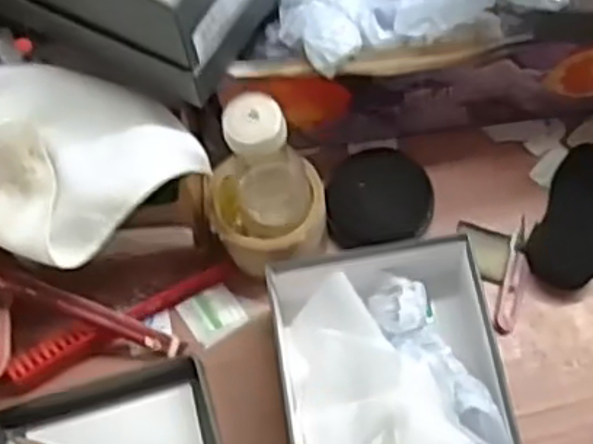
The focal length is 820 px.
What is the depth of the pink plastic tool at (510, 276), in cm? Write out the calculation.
Edge pixels: (525, 218), (500, 335)
Real size parallel to the image plane ≈ 10.2 cm
Apparent size = √((525 − 500)² + (335 − 218)²) = 120 px
Distance = focal length × real size ÷ apparent size = 820 × 10.2 ÷ 120 = 69.7 cm
